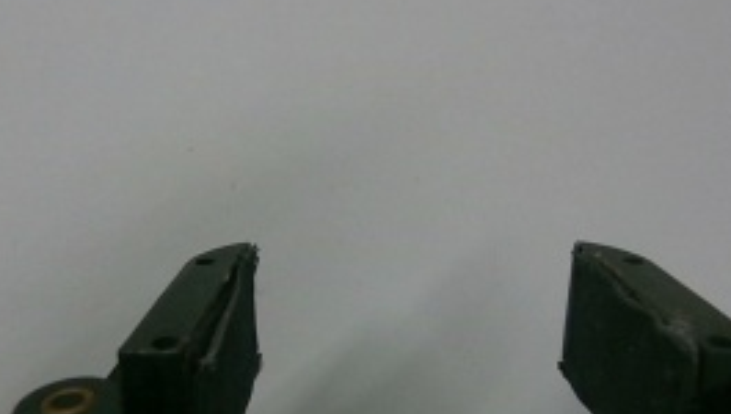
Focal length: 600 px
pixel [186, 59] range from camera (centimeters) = 18.7
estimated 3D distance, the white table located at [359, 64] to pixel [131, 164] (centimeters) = 7.6
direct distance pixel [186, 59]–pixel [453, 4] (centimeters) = 9.1
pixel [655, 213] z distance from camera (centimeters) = 17.7
